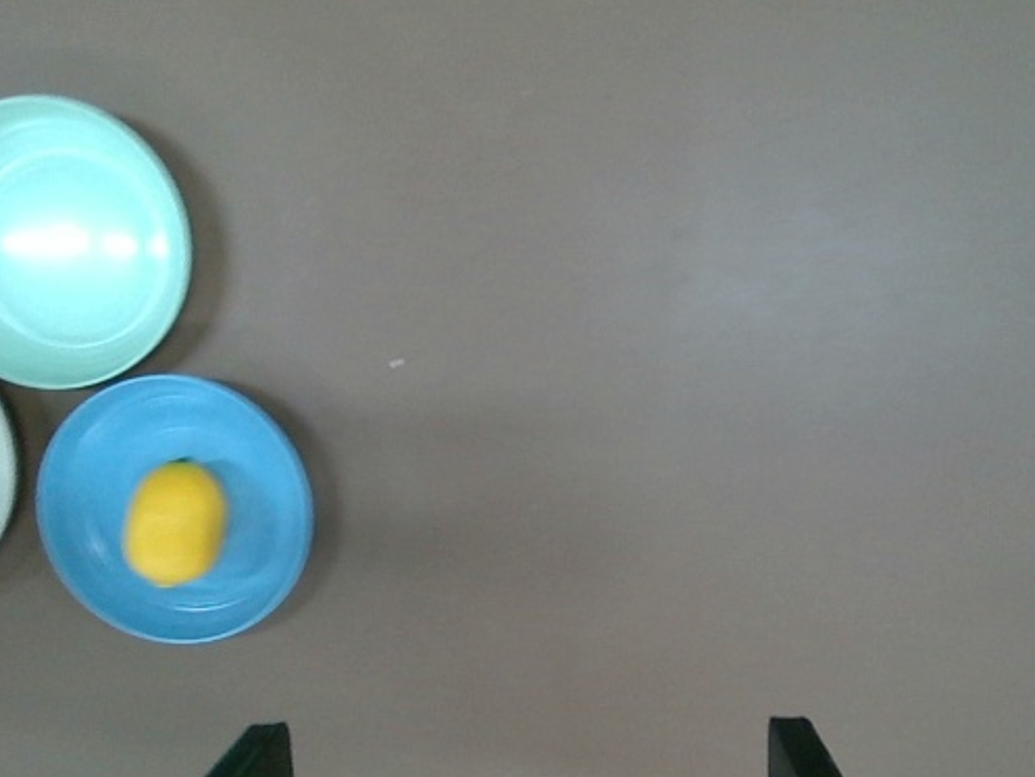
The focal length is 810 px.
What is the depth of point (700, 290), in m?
0.572
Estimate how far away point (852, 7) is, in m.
0.542
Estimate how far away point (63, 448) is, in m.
0.571
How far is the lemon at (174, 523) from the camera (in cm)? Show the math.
Actual span ≈ 8.6 cm
Opposite edges: (174, 461), (174, 584)
Apparent span = 584 − 461 = 123 px
Distance from the camera = focal length × actual span / apparent span = 810 × 8.6 / 123 = 56.6 cm
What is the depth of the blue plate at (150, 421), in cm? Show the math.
Actual span ≈ 19.6 cm
Opposite edges: (38, 509), (311, 509)
Apparent span = 311 − 38 = 273 px
Distance from the camera = focal length × actual span / apparent span = 810 × 19.6 / 273 = 58.2 cm
